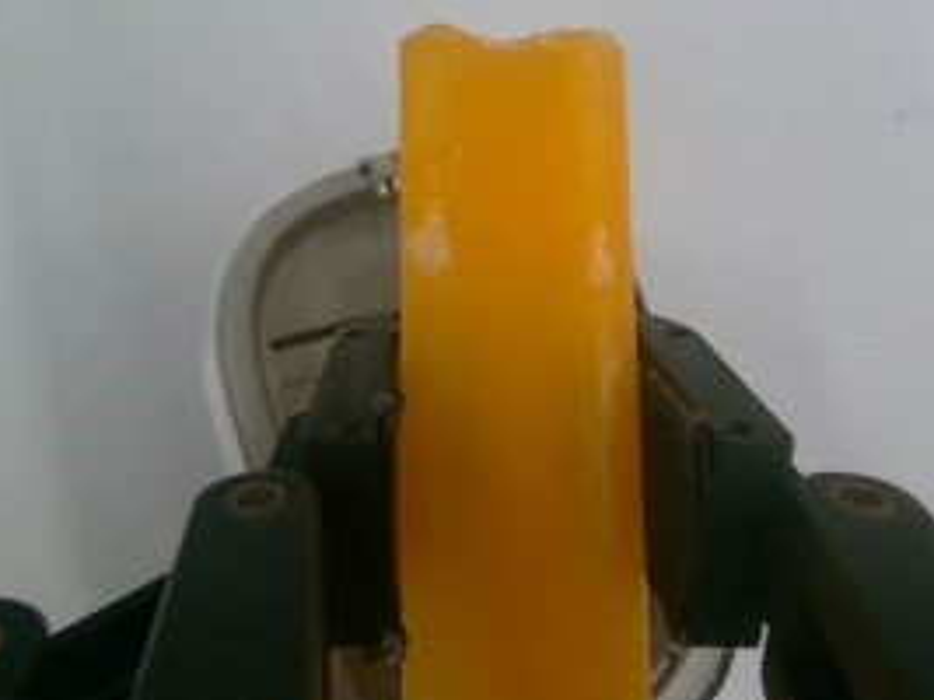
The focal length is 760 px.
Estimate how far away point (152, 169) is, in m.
0.203
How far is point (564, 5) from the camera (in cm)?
21.5
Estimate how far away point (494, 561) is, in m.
0.084
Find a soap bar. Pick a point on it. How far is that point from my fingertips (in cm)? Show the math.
Where the fingertips would meet: pixel (506, 390), depth ≈ 11.2 cm
Soap bar: pixel (515, 432), depth ≈ 8.6 cm
Forward = object depth − fingertip depth = 8.6 − 11.2 = -2.6 cm
Right of the fingertips ≈ -0.1 cm
Down from the fingertips ≈ 0.3 cm
Straight-line distance = √(forward² + right² + down²) = √((-2.6)² + (-0.1)² + 0.3²) = 2.6 cm
